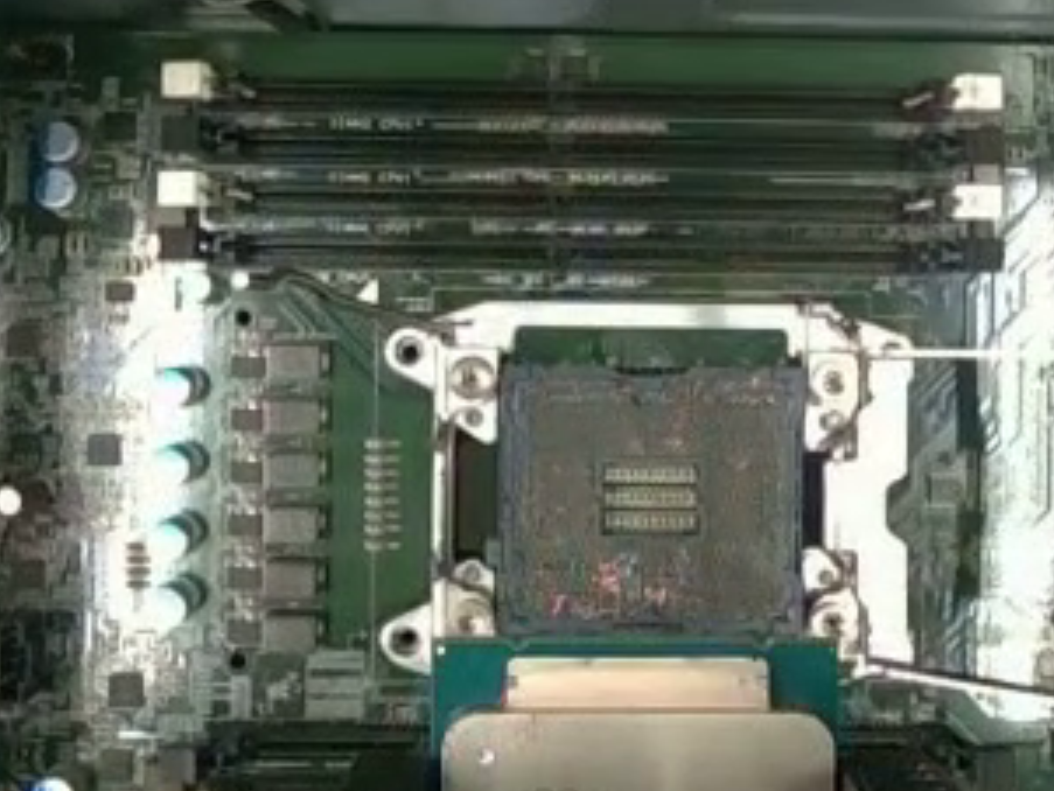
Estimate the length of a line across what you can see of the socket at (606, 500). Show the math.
Real span ≈ 5.9 cm
Edge pixels: (498, 500), (803, 500)
Span in pixels = 803 - 498 = 305 px
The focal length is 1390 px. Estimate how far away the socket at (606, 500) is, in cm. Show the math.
Distance from the camera = focal length · real span / span in pixels = 1390 · 5.9 / 305 = 26.9 cm
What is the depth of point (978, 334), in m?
0.275
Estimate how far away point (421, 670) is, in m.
0.268
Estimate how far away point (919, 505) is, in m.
0.273
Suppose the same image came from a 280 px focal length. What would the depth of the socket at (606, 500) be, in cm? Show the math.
Distance from the camera = focal length · real span / span in pixels = 280 · 5.9 / 305 = 5.4 cm
